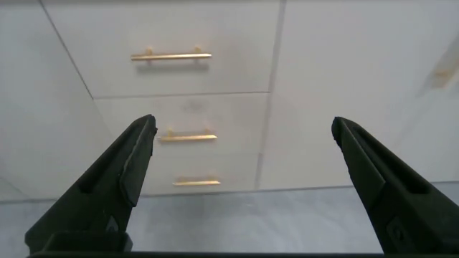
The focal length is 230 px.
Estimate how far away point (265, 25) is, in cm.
45.9
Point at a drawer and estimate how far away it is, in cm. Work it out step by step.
Pixel: (109, 29)
Edges: (68, 49), (272, 49)
Size in the image = 272 - 68 = 204 px
Real size ≈ 41.5 cm
Distance = focal length * real size / size in the image = 230 * 41.5 / 204 = 46.8 cm
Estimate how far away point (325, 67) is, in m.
0.55
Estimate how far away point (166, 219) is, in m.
0.89
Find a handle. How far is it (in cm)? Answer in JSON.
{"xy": [147, 56], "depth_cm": 46.8}
